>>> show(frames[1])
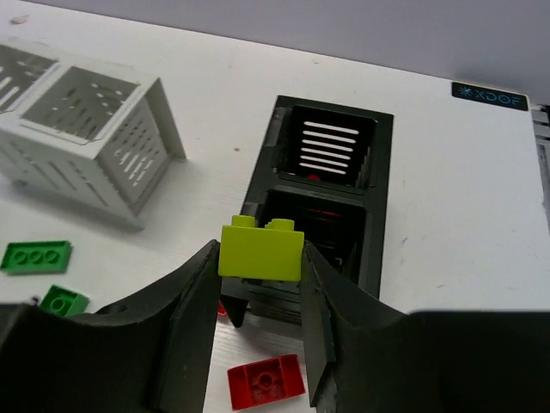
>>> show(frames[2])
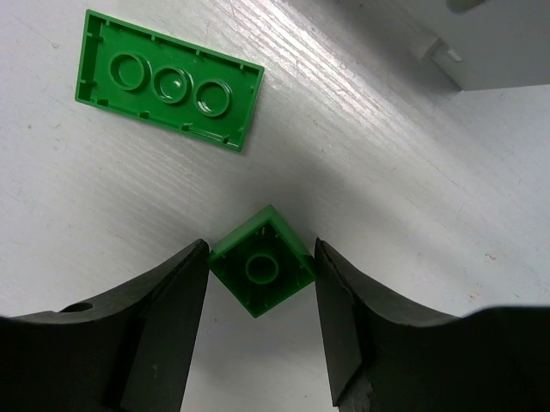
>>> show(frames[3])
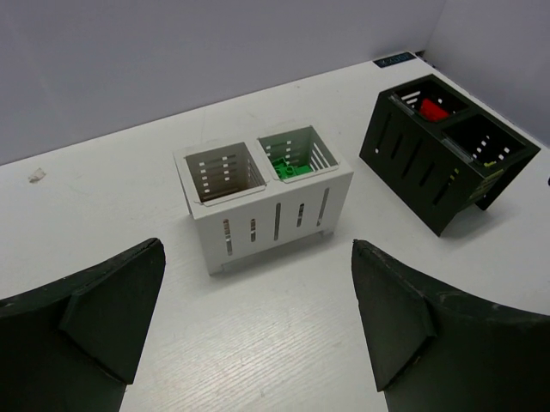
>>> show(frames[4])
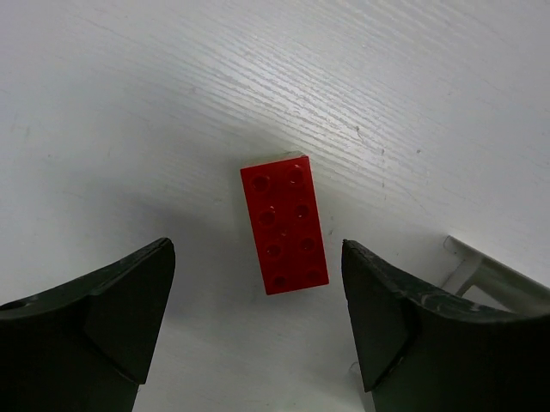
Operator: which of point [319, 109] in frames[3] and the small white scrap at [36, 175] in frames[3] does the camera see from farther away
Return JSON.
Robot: {"answer": "point [319, 109] in frames[3]"}
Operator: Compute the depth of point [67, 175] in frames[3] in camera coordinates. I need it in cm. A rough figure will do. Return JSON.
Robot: {"answer_cm": 54}
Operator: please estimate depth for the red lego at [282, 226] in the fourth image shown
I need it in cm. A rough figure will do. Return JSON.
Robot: {"answer_cm": 16}
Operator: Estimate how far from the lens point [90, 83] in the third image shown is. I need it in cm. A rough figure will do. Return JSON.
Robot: {"answer_cm": 52}
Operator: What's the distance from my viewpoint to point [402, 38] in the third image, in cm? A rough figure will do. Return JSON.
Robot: {"answer_cm": 77}
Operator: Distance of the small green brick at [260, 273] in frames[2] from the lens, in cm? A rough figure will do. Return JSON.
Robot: {"answer_cm": 14}
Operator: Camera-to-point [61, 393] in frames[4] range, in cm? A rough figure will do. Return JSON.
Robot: {"answer_cm": 7}
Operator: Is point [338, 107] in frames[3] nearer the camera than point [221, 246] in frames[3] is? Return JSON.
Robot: {"answer": false}
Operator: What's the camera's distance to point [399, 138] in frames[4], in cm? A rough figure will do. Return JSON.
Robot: {"answer_cm": 19}
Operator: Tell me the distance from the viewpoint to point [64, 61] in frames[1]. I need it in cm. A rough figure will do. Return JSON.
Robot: {"answer_cm": 33}
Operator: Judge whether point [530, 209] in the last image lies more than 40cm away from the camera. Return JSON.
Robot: {"answer": false}
